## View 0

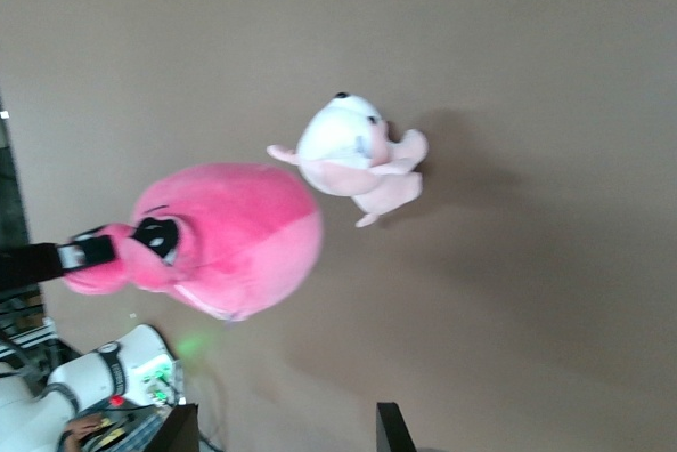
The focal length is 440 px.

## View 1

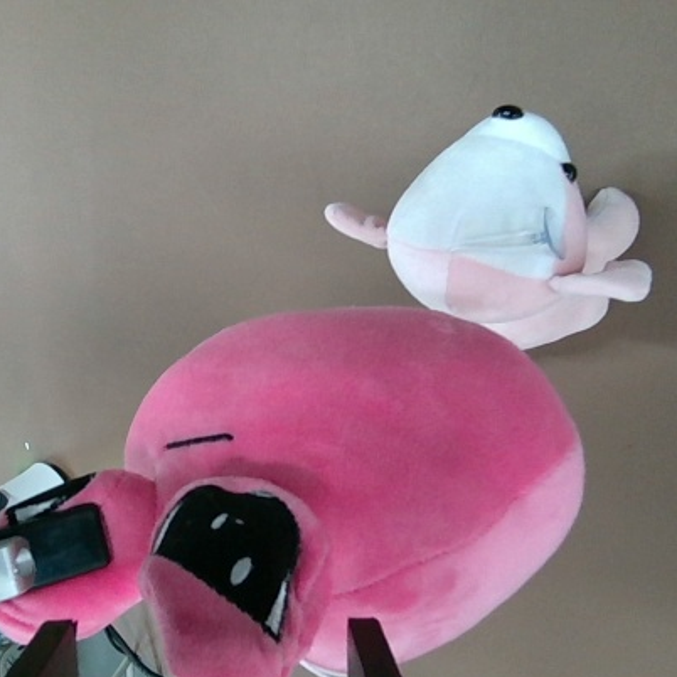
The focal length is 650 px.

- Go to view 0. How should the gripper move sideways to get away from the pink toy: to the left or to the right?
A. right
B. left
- A.
